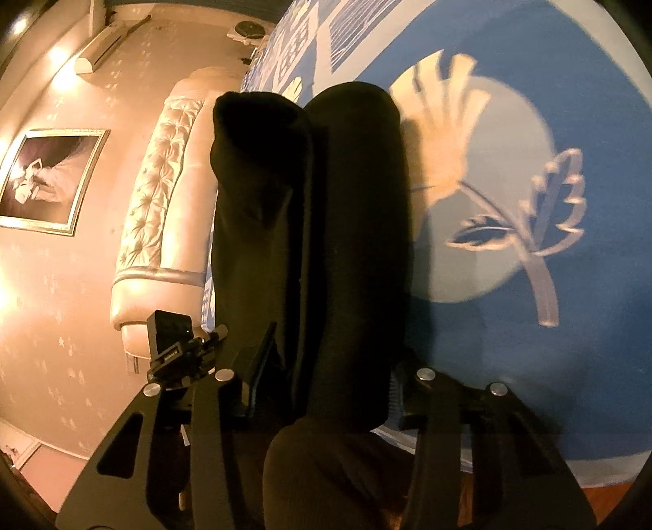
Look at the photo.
Let me know the depth of the point at (230, 62).

It's roughly 59.3 inches from the lens.

The point at (467, 378) — depth?

It's about 3.1 inches away.

Report the depth value at the point at (334, 83).

Depth: 8.2 inches.

What's the depth to the point at (445, 315)?

It's about 3.7 inches away.

Is the point at (142, 137) nearer than 88 inches to the camera or not? Return a boolean.

true

the camera and the point at (423, 259) more than 2.4 inches apart? Return a boolean.

true

Estimate depth: the point at (236, 65).

The point at (236, 65) sits about 59.3 inches away.

